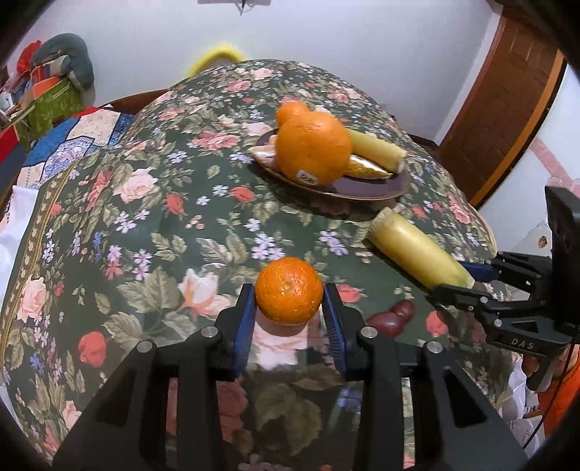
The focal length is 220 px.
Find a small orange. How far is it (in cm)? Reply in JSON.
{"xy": [289, 287], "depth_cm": 10.5}
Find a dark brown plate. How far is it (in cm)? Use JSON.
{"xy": [347, 187], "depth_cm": 23.4}
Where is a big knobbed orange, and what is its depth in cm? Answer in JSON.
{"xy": [313, 142], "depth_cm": 16.0}
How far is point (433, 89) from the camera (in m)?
1.363
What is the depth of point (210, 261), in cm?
15.3
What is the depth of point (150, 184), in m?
0.174
